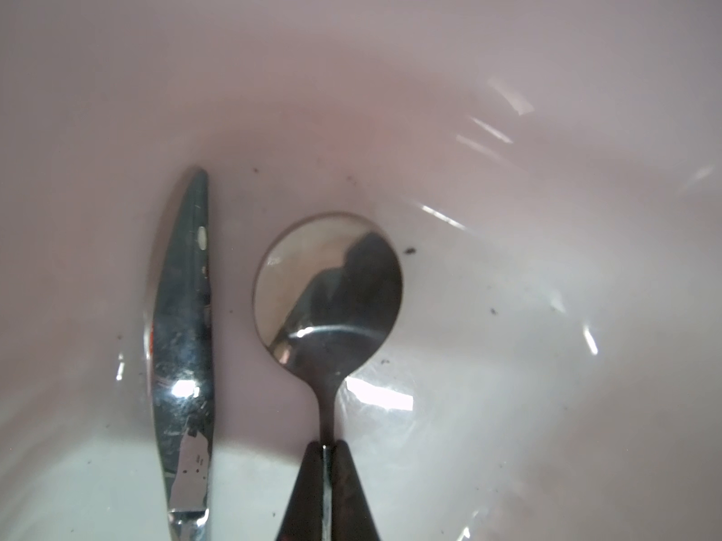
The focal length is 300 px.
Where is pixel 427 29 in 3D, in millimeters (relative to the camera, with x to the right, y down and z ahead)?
(13, -45, 65)

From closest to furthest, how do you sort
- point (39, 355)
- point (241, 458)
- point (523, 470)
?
point (39, 355) < point (241, 458) < point (523, 470)

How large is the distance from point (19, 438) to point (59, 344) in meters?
0.032

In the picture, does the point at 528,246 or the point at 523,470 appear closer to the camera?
the point at 528,246

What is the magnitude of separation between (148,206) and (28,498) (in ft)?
0.308

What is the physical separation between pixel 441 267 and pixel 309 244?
0.115 feet

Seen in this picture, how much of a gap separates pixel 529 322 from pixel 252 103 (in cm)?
9.0

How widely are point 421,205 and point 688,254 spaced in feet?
0.256

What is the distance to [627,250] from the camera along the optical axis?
0.090 meters

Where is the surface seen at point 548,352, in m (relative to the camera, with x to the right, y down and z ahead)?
(0.056, 0.023, 0.097)

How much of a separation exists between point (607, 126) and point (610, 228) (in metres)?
0.024

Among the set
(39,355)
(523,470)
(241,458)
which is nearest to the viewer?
(39,355)

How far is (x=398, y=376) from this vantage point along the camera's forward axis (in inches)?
3.57

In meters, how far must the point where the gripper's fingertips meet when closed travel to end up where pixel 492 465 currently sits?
0.060

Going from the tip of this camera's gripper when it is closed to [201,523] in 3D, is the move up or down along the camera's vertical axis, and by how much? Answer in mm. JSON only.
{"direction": "down", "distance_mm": 20}

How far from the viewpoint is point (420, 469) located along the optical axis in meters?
0.103

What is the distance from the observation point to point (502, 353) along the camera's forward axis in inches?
3.71

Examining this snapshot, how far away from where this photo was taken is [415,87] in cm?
6.8

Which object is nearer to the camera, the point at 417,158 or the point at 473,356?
the point at 417,158

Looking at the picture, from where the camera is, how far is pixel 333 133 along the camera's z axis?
0.067 meters

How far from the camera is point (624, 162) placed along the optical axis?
0.082 metres

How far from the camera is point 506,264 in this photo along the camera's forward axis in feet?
0.279

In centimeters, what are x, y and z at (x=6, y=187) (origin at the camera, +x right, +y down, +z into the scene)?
(-7.4, -1.6, 5.6)

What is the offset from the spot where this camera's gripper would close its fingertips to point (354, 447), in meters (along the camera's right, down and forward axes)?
(0.009, -0.001, 0.005)

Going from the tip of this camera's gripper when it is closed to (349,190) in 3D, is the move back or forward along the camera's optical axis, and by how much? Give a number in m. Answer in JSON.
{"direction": "back", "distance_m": 0.019}

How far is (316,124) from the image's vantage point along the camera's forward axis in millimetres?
66
